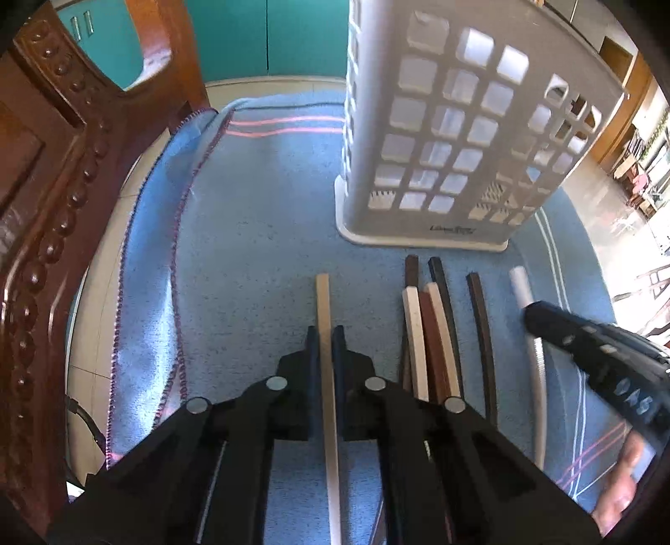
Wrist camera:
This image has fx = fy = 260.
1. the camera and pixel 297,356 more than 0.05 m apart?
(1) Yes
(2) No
1
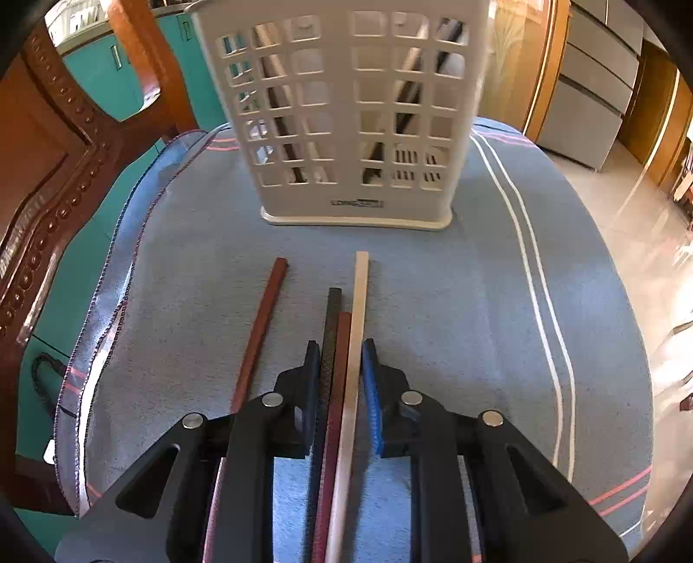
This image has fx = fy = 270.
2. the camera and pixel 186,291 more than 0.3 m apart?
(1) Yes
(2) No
2
